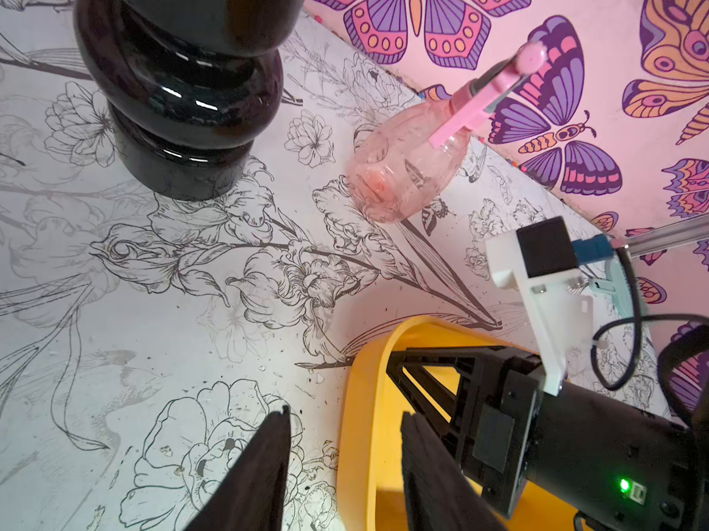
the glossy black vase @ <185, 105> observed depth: 15 cm.
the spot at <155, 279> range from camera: 20 cm.
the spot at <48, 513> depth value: 15 cm.
